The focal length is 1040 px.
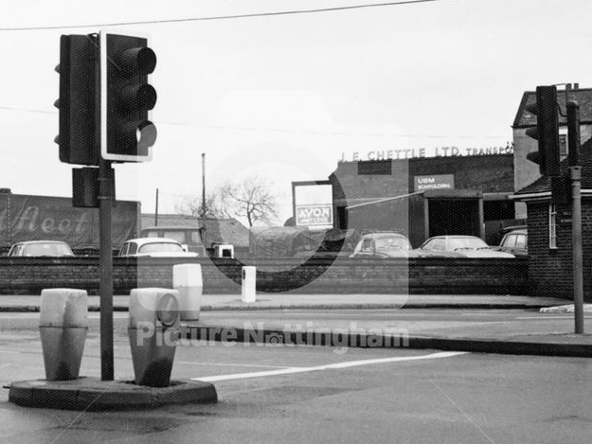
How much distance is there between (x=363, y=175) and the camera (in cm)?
7813

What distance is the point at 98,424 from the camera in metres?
7.99

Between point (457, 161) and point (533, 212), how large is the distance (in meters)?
48.7

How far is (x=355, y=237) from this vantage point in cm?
4366

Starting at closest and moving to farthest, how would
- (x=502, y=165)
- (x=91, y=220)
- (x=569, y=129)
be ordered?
1. (x=569, y=129)
2. (x=91, y=220)
3. (x=502, y=165)

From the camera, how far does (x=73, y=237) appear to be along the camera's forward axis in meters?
50.0

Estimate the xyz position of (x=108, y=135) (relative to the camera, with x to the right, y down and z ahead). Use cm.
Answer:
(-167, -77, 924)

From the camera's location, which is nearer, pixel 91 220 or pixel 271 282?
pixel 271 282

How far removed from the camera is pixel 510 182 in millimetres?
72600

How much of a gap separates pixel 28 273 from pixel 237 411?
23.9 meters

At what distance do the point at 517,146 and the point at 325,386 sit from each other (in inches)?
2169

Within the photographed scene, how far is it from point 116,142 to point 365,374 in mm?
3972

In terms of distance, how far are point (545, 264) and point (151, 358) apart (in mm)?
21810

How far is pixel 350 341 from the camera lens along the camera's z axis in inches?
610

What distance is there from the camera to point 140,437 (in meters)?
7.38

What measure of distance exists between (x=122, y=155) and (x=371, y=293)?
22.9 metres

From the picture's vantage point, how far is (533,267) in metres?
30.1

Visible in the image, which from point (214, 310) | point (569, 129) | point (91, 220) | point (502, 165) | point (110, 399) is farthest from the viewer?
point (502, 165)

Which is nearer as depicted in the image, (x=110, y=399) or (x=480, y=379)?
(x=110, y=399)

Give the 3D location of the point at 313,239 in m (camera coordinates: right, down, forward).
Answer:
(0.75, 0.72, 43.68)

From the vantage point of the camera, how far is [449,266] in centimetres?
3127

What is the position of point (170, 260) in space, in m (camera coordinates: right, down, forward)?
(-3.72, 1.15, 30.67)

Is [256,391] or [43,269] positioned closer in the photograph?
[256,391]
